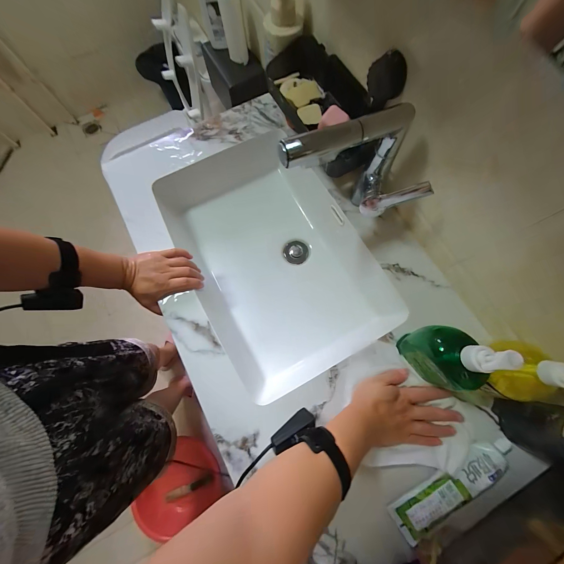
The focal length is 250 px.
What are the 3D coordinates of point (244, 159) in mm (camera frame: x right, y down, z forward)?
(-87, -287, 574)

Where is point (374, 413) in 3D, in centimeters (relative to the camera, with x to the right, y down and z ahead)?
(13.7, 19.5, 36.4)

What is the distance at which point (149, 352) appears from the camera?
684 millimetres

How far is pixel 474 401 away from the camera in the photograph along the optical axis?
41.1cm

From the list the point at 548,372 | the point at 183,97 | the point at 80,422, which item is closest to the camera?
the point at 548,372

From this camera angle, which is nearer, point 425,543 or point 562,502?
point 562,502

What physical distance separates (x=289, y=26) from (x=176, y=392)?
1215 millimetres

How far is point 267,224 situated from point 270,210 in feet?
0.117

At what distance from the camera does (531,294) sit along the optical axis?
0.391m

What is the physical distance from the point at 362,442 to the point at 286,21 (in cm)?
71.6

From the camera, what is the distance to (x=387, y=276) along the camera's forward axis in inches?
18.65

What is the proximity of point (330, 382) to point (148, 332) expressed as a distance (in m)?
1.258

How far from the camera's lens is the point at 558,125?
525mm

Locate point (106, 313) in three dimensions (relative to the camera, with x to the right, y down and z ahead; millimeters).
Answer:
(-907, 164, 1269)

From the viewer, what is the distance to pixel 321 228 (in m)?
0.574

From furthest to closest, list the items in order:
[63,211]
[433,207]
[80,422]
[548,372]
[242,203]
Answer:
[63,211], [242,203], [433,207], [80,422], [548,372]

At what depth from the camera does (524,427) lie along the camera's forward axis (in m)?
0.363

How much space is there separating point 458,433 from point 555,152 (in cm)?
62.0

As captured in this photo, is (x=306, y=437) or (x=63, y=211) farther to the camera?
(x=63, y=211)

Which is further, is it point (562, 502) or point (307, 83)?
point (307, 83)

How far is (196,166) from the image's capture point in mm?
546

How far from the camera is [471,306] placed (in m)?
0.438

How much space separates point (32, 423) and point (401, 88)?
663 millimetres
